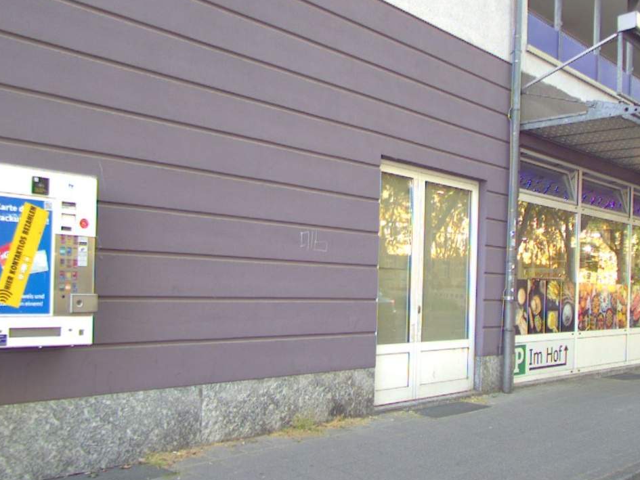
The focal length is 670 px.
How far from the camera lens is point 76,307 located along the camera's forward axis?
13.3ft

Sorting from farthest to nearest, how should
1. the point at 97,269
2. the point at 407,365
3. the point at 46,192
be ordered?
the point at 407,365 → the point at 97,269 → the point at 46,192

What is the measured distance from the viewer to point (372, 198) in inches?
257

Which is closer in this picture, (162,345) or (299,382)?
(162,345)

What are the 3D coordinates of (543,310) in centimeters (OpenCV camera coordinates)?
(303, 93, 918)

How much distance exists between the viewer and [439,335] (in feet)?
24.6

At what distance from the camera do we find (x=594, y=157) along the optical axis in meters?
10.1

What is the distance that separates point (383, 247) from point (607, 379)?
15.3 ft

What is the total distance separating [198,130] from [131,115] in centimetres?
57

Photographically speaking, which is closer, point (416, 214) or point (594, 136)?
point (416, 214)

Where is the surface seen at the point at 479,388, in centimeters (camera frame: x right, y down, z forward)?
(187, 168, 782)

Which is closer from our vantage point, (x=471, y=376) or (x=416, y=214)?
(x=416, y=214)

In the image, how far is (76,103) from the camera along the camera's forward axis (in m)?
4.45

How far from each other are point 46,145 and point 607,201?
437 inches

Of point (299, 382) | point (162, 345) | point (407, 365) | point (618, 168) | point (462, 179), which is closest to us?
point (162, 345)

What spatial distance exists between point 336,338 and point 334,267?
0.63m

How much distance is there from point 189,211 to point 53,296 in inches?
52.5

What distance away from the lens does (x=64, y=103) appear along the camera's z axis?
4.39 meters

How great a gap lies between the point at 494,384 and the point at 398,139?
3.18 m

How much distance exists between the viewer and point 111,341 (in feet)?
14.9

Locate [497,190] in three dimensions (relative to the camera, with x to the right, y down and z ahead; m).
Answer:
(2.11, -0.56, 8.14)

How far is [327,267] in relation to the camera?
606cm

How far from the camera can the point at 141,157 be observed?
476cm
